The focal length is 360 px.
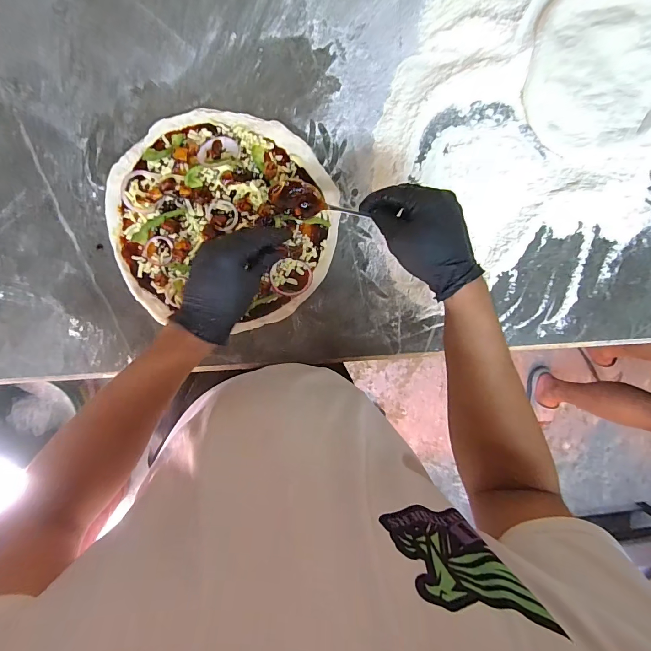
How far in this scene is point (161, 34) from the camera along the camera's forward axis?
45.3 cm

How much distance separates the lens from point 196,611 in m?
0.195

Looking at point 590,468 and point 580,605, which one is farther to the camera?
point 590,468

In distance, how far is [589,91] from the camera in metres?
0.523

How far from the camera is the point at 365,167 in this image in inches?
20.32

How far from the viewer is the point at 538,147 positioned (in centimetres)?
54.4

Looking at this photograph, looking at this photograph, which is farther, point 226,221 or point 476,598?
point 226,221

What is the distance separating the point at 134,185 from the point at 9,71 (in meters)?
0.200

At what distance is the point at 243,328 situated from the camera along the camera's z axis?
20.26 inches

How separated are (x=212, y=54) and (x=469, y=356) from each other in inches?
19.57

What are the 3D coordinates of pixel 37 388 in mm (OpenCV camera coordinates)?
(-1032, 226, 1219)

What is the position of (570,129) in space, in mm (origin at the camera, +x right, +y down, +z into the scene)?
(349, -280, 535)

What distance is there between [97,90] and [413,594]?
624 millimetres

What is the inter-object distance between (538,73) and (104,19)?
1.879 feet

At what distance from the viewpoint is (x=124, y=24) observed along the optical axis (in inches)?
17.50

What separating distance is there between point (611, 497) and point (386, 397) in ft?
4.426

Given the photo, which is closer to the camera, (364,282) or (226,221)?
(226,221)

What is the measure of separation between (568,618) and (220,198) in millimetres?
521

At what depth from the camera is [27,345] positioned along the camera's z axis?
0.480 metres

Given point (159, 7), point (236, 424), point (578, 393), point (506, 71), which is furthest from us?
point (578, 393)

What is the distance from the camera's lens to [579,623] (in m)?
0.205

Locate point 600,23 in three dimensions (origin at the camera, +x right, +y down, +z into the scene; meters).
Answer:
(0.375, -0.414, 0.517)

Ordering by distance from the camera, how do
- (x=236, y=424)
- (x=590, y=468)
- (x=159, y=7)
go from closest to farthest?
1. (x=236, y=424)
2. (x=159, y=7)
3. (x=590, y=468)
